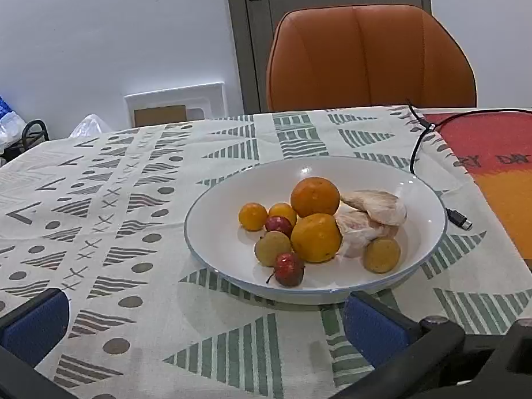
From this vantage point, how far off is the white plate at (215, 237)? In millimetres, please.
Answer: 349 mm.
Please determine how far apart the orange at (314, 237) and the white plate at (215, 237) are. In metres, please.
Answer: 0.083 m.
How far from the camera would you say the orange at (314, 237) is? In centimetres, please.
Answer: 30.7 cm.
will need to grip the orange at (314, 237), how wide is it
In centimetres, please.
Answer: 3.7 cm.
